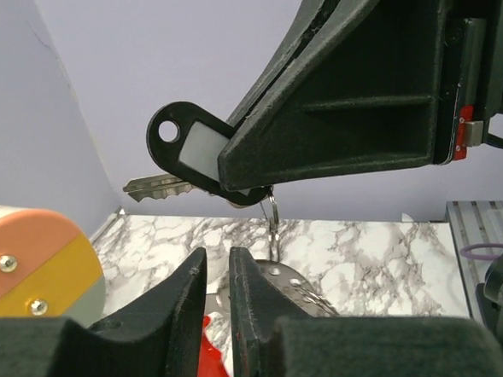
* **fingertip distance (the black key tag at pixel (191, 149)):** 1.9 in
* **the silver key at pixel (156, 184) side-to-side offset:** Left by 0.7 in
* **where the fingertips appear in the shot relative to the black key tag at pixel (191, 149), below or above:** Below
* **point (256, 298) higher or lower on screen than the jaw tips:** Lower
